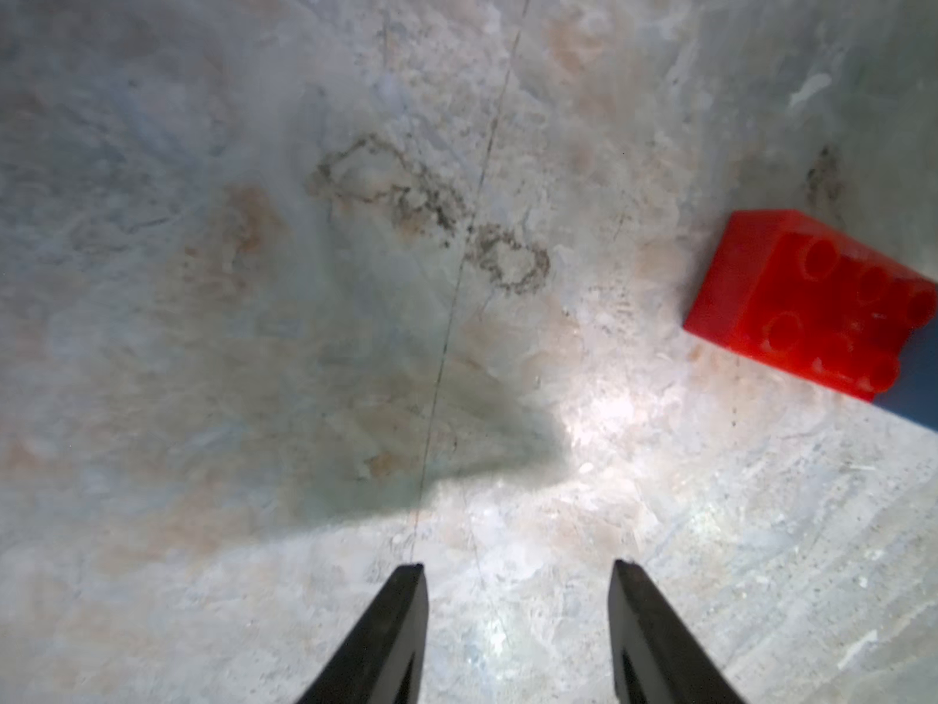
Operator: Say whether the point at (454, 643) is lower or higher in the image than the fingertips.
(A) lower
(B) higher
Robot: (A)
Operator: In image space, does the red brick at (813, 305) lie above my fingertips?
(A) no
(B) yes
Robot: (B)
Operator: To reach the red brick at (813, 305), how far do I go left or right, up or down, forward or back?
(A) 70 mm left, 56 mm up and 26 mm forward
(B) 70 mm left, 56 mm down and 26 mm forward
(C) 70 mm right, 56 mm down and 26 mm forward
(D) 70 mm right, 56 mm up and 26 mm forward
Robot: (D)
